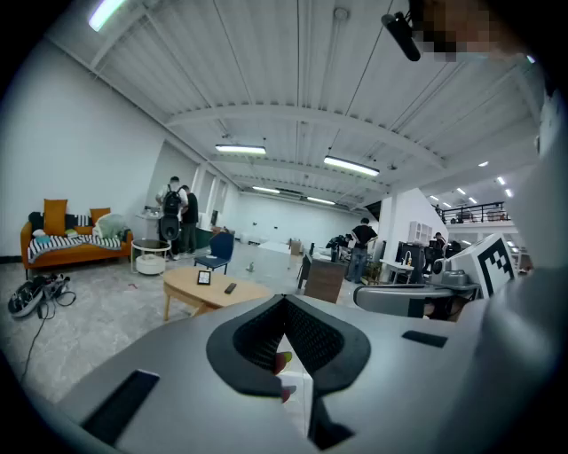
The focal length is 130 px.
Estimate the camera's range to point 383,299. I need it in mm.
101
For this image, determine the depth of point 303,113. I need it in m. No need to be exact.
1.59
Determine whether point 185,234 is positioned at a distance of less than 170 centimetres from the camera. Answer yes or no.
no
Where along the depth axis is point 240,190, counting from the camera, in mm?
5029
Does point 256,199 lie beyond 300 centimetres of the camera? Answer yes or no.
yes
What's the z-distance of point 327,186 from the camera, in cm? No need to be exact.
463
